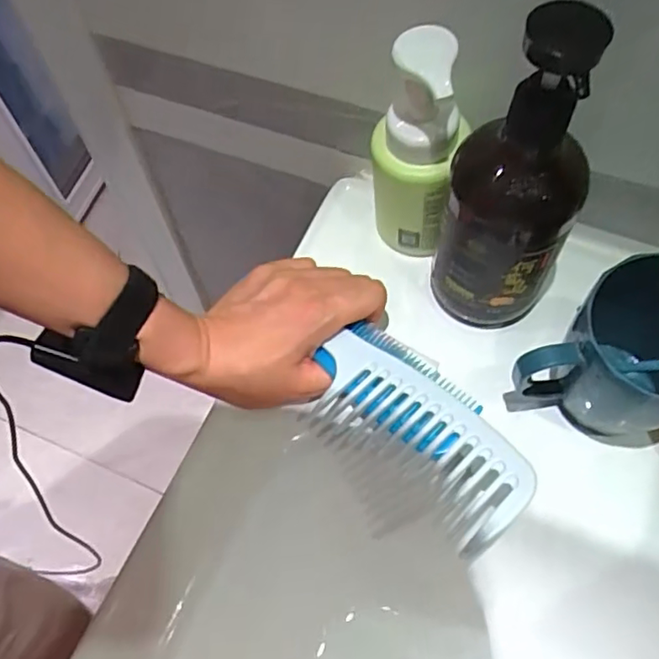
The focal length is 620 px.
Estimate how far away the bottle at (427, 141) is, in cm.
39.3
